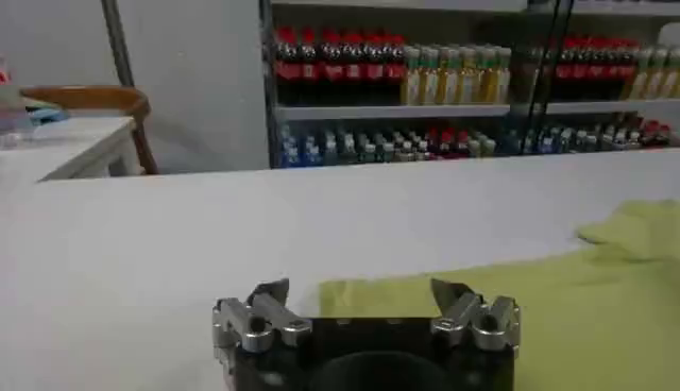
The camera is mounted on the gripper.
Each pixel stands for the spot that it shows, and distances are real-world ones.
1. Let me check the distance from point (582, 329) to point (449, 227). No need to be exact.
6 inches
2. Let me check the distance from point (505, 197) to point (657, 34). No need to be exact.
79 inches
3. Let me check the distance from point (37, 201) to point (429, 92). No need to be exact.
46 inches
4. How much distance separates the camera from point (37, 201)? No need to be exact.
17 inches
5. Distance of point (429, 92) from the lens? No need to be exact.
50 inches
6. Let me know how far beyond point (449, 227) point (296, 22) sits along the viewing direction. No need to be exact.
40 inches
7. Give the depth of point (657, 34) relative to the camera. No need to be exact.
68 inches
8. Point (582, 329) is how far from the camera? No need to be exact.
10 inches
